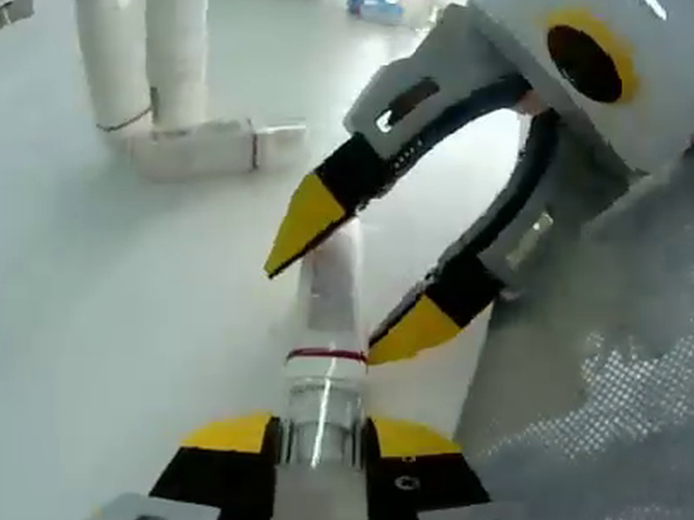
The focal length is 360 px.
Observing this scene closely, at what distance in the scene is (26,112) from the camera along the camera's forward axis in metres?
0.23

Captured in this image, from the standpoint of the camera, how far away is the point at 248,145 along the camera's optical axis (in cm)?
22.1

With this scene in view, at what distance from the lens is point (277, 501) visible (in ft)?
0.38

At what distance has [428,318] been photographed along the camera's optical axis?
0.434 ft

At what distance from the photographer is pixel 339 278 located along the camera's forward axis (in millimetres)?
143

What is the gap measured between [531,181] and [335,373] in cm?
9.3

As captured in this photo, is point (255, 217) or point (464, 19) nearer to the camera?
point (464, 19)

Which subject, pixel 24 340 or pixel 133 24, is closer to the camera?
pixel 24 340

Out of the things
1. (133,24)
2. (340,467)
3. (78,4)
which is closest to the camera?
(340,467)

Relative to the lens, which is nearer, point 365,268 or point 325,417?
point 325,417

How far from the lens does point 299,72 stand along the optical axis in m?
0.37

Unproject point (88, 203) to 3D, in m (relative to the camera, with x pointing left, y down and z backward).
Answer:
(0.162, -0.035, -0.184)

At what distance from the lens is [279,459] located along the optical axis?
0.312ft

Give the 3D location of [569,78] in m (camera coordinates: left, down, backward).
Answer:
(-0.058, -0.046, -0.071)

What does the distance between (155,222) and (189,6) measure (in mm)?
142

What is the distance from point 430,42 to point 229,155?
0.15m

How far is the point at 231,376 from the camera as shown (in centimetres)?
14.7

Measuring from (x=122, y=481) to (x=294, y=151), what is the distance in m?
0.22

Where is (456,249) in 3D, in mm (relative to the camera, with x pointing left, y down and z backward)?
(-39, -4, -127)

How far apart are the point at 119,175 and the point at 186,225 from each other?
0.07 metres

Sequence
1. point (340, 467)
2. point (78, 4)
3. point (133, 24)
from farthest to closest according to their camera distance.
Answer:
point (133, 24) → point (78, 4) → point (340, 467)

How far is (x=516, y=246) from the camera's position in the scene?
0.12 metres

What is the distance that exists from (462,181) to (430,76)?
0.20 metres
